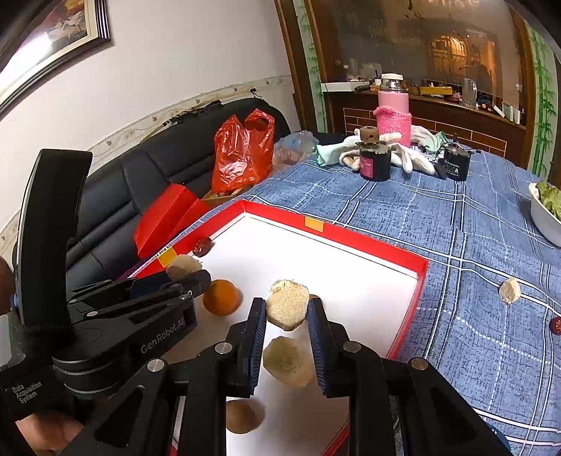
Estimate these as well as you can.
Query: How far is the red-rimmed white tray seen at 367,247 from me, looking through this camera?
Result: 22.3 cm
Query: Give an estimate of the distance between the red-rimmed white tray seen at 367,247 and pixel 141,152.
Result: 110.4 cm
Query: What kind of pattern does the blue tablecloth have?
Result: It has a pattern of fine, light wavy lines crossed by straight lines.
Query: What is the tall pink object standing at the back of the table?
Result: It is a pink bottle.
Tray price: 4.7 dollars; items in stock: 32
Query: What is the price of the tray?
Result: 4.7 dollars
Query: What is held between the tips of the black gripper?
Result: A small pale beige chunk
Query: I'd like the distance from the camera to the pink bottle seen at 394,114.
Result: 38.0 cm
